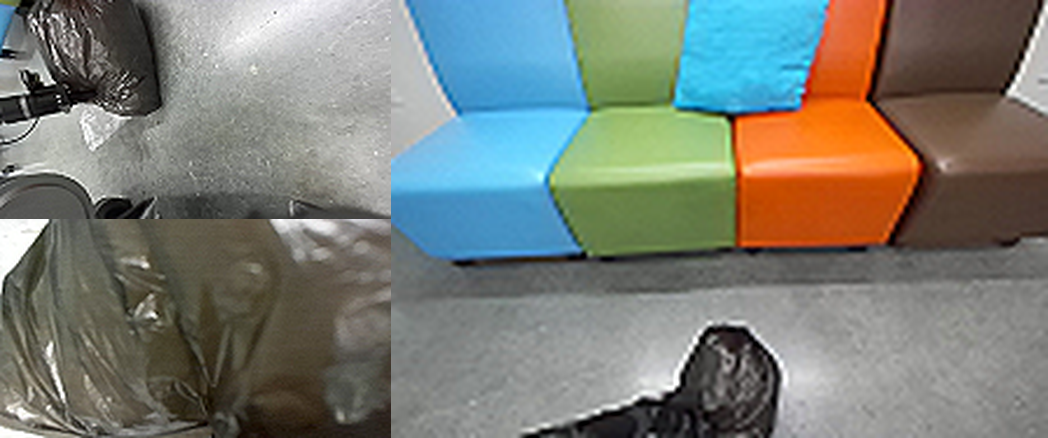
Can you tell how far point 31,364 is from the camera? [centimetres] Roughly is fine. 15 cm
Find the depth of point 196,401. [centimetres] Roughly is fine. 14 cm
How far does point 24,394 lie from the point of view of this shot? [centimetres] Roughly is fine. 16 cm
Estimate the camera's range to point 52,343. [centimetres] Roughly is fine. 15 cm
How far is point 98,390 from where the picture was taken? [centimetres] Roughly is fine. 14 cm
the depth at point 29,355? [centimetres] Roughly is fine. 15 cm
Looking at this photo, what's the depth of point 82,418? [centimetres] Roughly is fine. 15 cm
